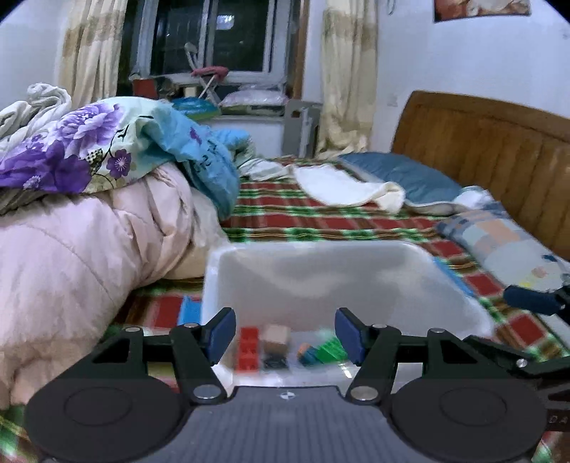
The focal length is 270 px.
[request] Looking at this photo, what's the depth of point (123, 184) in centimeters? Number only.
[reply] 32.0
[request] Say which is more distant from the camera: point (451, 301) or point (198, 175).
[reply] point (198, 175)
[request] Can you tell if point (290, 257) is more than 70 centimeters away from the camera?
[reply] No.
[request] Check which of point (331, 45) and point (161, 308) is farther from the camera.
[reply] point (331, 45)
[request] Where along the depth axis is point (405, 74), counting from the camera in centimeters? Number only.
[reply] 135.7
